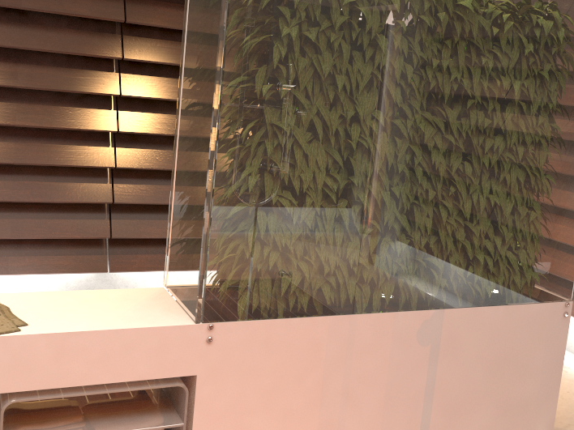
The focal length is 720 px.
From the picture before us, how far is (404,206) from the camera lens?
7.32 ft

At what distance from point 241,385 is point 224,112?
79cm

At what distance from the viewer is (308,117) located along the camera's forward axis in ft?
6.67

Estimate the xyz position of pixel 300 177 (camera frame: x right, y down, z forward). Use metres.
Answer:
(0.04, -0.11, 2.06)

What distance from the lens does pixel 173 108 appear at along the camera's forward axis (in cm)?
394

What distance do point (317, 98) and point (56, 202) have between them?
2.21 m

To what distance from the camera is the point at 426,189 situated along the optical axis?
7.39 feet

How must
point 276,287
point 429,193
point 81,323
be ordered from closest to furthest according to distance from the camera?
1. point 81,323
2. point 276,287
3. point 429,193

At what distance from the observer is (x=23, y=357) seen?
1.85m

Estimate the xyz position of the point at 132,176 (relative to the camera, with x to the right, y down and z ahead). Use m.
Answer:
(-0.83, -0.21, 3.92)

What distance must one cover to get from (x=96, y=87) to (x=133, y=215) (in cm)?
72

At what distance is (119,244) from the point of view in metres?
3.97

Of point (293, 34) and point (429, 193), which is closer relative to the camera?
point (293, 34)

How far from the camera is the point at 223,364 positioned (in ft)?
6.85

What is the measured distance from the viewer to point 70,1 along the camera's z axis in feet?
11.7

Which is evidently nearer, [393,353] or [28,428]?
[28,428]

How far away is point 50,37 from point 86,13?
21cm

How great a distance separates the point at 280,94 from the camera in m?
1.99

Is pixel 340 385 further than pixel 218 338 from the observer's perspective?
Yes

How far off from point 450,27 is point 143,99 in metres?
2.14

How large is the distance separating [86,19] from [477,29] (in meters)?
2.23

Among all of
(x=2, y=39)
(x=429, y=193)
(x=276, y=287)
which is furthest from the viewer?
(x=2, y=39)

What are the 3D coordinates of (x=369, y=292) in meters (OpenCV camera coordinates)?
(0.26, 0.24, 2.24)
